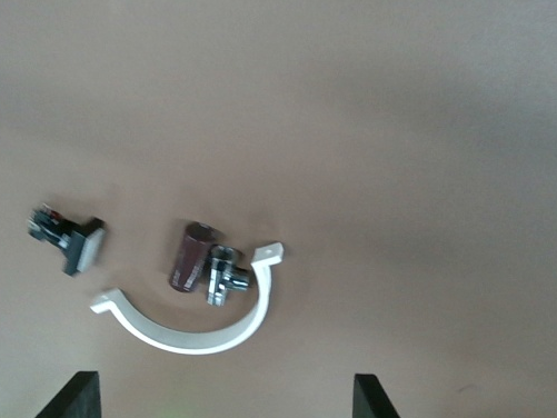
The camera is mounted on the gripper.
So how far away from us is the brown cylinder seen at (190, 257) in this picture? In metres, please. About 0.376 metres.
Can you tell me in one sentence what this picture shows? A few small parts, including a white curved piece, a dark brown cylinder, a shiny metal fitting and a small black component, lie on a plain beige surface below my gripper.
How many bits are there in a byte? Eight bits
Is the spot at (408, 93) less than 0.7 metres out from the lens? Yep.
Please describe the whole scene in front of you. I'm looking at a plain, light beige surface that is mostly empty on the right. Towards the left, a white arc-shaped piece curves beneath a dark brown cylinder and a shiny metal fitting, with a small black part further to the left. The dark tips of my gripper show at the bottom edge.
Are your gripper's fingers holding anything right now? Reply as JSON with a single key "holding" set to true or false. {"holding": false}
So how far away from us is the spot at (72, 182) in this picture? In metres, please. About 0.376 metres.
